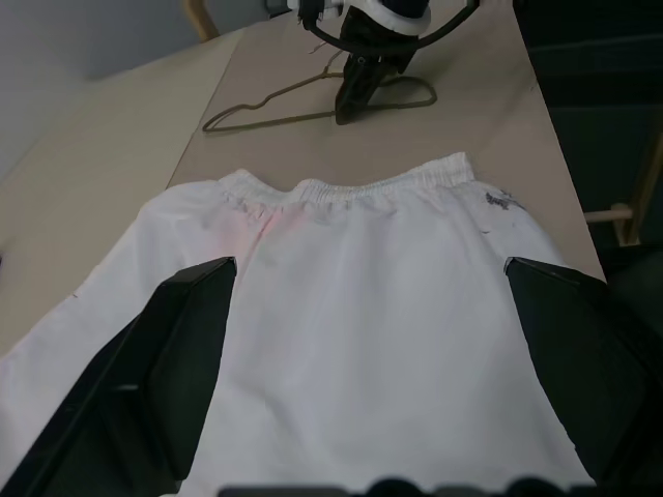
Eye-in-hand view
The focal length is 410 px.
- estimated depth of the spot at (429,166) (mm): 305
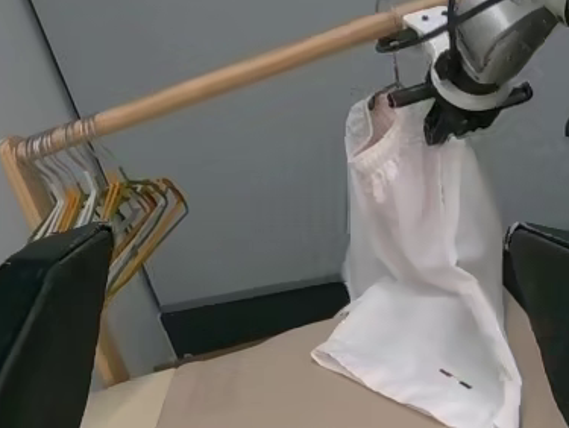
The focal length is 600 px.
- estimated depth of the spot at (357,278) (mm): 694
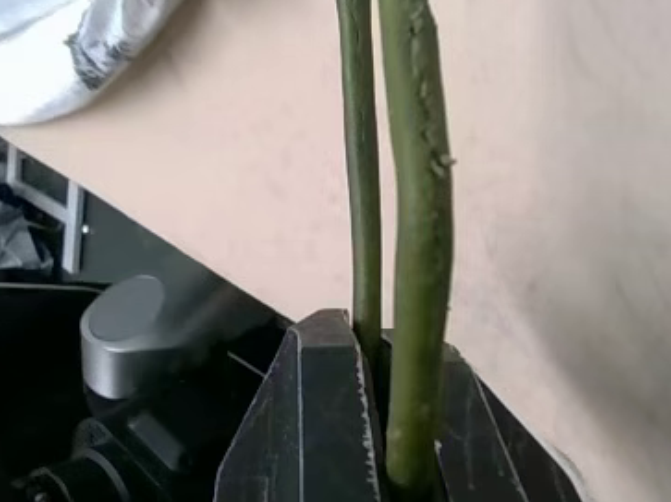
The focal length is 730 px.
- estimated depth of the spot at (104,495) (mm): 280
